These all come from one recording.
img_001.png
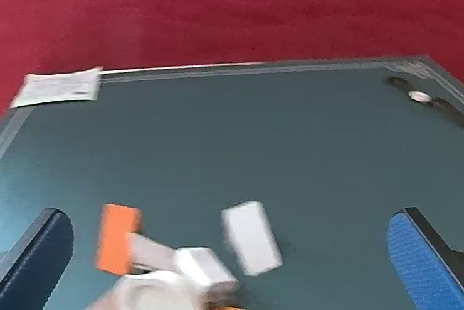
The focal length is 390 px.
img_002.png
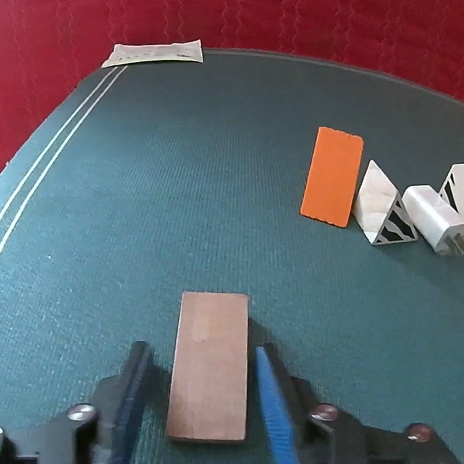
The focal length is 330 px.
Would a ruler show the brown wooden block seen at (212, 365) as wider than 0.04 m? no
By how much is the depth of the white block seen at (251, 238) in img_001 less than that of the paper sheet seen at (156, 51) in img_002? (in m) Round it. 0.11
